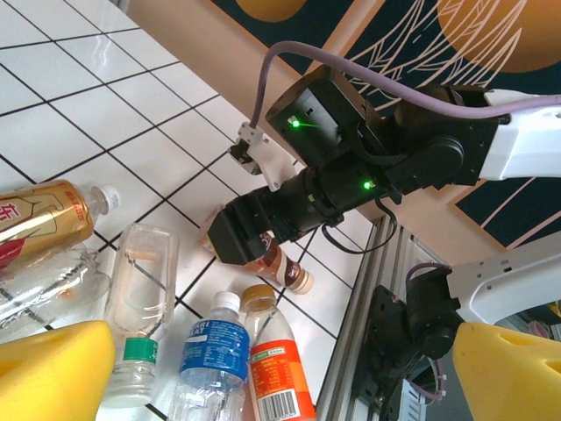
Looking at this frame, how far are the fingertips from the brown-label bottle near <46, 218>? 29.0 cm.
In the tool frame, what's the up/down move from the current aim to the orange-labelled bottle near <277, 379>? 21.8 cm down.
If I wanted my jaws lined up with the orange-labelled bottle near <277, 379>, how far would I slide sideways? 0.4 cm to the left.
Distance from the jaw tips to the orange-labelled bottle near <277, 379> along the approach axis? 15.7 cm.
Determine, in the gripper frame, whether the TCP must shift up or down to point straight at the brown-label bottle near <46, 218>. Down.
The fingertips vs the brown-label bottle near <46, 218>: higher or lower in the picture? Lower.
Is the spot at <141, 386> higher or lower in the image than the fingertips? Lower.
